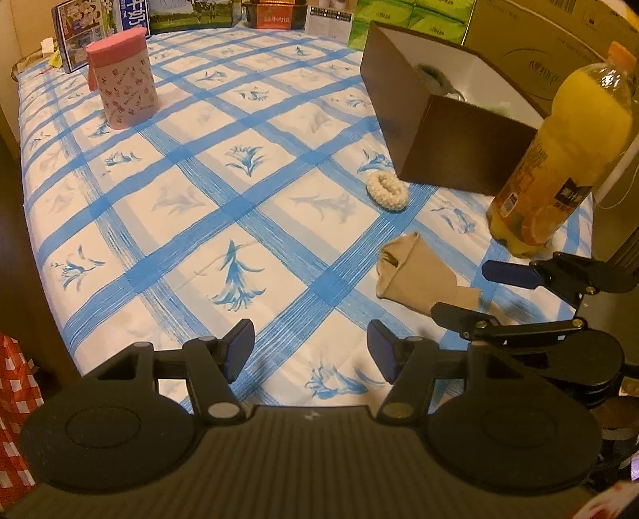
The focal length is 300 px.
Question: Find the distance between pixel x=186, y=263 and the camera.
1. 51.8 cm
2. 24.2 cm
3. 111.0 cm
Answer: 2

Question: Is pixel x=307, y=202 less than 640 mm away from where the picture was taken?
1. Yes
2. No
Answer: 1

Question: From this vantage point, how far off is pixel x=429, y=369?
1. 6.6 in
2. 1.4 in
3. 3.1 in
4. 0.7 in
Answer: 3

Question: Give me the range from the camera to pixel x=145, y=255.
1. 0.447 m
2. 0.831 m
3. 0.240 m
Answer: 3

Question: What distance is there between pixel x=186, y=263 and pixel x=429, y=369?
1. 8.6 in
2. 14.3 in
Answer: 1

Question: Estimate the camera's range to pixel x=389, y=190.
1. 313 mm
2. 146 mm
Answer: 1

